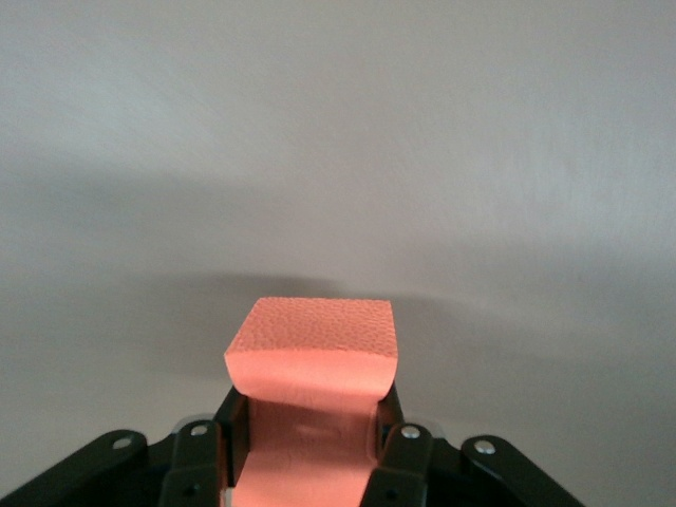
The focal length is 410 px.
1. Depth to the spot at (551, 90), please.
224 mm
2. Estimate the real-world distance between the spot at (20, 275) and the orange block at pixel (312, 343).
221 mm
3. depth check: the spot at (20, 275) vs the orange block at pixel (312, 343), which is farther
The spot at (20, 275)
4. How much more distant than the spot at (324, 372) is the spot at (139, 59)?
91 mm
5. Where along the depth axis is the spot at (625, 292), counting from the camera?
241 mm
